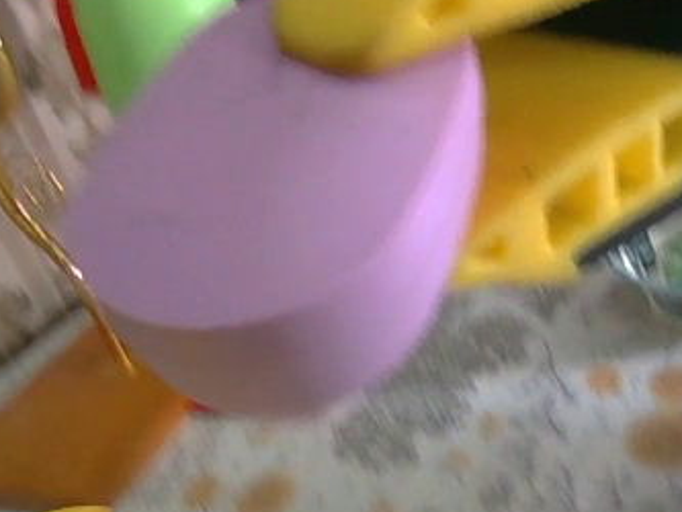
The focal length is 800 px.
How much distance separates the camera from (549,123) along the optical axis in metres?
0.118

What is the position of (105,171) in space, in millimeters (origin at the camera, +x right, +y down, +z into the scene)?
(-25, -9, 91)

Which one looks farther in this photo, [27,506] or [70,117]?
[70,117]

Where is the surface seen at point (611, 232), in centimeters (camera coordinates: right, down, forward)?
(4.4, -0.4, 12.4)

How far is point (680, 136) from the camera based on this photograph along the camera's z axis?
12.3 centimetres

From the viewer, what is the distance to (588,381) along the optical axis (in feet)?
1.379

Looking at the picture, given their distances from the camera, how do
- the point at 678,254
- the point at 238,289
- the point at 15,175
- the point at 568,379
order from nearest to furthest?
the point at 238,289, the point at 568,379, the point at 678,254, the point at 15,175

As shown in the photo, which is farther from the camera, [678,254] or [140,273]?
[678,254]

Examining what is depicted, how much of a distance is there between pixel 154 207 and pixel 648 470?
0.335 meters

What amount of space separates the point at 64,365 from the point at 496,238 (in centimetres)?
48.0

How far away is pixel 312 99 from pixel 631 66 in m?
0.062

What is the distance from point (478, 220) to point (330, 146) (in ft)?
0.107

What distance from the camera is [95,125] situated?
0.663 meters

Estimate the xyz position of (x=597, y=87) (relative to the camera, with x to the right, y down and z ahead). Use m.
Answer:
(0.040, -0.027, 0.121)

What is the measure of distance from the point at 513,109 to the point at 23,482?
40.9cm

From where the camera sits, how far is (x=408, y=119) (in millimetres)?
85

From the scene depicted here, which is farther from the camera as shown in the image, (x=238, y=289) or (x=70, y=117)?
(x=70, y=117)

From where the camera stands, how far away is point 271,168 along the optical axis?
8.4cm

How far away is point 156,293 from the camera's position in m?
0.080

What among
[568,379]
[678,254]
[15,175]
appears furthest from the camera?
[15,175]

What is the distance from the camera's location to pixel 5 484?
45.6cm

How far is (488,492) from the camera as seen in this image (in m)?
0.377
